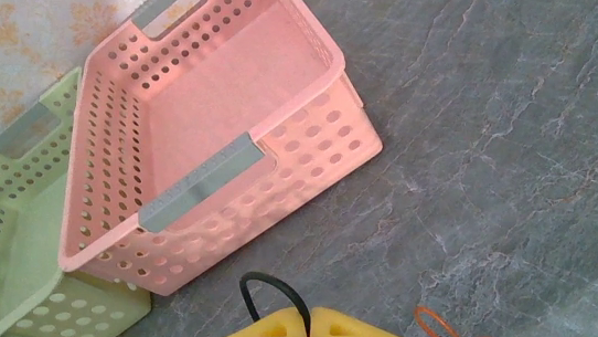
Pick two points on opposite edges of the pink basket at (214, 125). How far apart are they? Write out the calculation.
Real size ≈ 20.8 cm
Opposite edges: (61, 231), (323, 28)
Size in the image = √((323 − 61)² + (231 − 28)²) = 331 px
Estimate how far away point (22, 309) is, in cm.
25.9
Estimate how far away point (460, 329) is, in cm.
20.5
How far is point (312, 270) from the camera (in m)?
0.267
